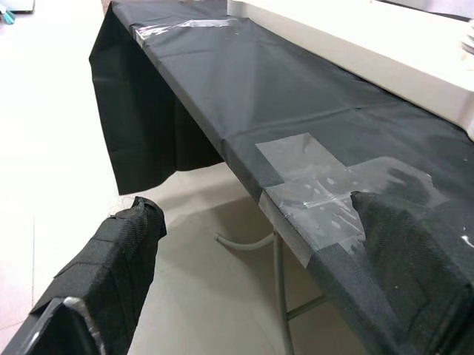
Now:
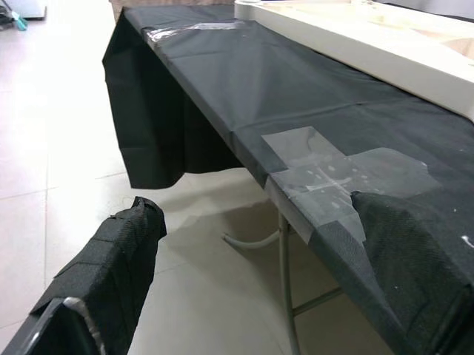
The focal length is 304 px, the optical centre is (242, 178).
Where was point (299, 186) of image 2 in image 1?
[296, 202]
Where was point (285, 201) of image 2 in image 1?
[281, 220]
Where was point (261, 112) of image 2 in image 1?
[254, 117]
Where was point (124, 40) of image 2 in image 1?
[112, 36]
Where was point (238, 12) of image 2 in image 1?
[230, 9]
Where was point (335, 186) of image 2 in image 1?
[335, 201]
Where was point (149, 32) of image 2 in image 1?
[137, 29]
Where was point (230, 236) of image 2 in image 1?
[223, 237]
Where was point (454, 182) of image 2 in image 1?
[460, 196]
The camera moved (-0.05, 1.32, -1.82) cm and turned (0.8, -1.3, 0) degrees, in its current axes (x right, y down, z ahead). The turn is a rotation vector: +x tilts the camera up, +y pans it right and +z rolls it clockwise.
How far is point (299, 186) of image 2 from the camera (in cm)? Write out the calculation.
Same point in image 1: (296, 202)
Lens distortion: small
Corrected for the turn = (296, 202) rotated by (-0.8, 1.3, 0) degrees = (303, 206)
Disparity in y = 206 - 186 = 20 px
Pixels from centre = 206 - 178 = 28 px
Depth = (focal length * move down - pixels from centre * move ahead) / disparity = (304 * 1.32 - 28 * (-1.82)) / 20 = (401.28 - (-50.96)) / 20 = 452.24 / 20 = 22.6 cm
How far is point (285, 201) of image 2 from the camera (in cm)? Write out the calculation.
Same point in image 1: (281, 220)
Lens distortion: small
Corrected for the turn = (281, 220) rotated by (-0.8, 1.3, 0) degrees = (288, 224)
Disparity in y = 224 - 201 = 23 px
Pixels from centre = 224 - 178 = 46 px
Depth = (focal length * move down - pixels from centre * move ahead) / disparity = (304 * 1.32 - 46 * (-1.82)) / 23 = (401.28 - (-83.72)) / 23 = 485 / 23 = 21.1 cm
